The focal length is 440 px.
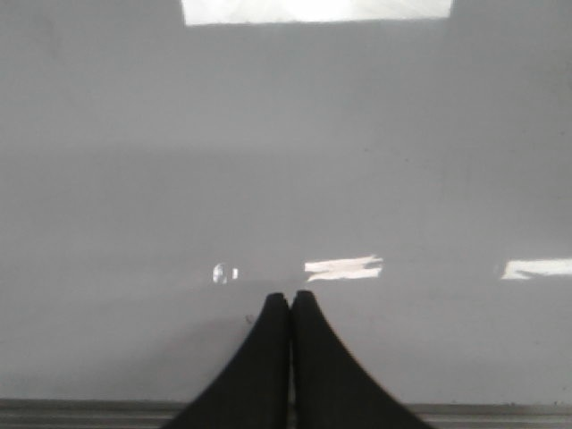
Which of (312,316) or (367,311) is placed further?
(367,311)

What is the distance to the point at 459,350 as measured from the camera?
5.87 inches

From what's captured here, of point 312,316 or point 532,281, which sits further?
point 532,281

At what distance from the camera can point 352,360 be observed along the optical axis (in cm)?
8.0

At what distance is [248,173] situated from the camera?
5.87 inches

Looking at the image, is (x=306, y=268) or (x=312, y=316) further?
(x=306, y=268)

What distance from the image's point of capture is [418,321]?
14.9 centimetres

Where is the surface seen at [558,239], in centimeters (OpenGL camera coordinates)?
(9.2, -1.2, -15.1)

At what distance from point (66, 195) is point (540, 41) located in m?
0.170

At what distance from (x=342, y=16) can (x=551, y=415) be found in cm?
15.0

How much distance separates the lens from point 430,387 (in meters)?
0.147

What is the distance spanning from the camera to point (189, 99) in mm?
150

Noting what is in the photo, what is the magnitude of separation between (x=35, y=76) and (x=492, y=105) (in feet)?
0.510

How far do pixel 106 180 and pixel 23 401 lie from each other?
0.245 feet

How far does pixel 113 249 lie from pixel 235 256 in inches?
1.59

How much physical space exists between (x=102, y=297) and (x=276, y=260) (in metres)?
0.059

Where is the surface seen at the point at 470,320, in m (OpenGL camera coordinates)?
(0.061, -0.039, -0.150)

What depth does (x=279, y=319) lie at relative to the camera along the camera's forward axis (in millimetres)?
96

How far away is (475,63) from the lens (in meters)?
0.152

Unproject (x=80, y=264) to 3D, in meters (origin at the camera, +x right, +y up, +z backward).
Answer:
(-0.069, -0.020, -0.146)

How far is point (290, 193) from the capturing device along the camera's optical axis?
0.489 feet
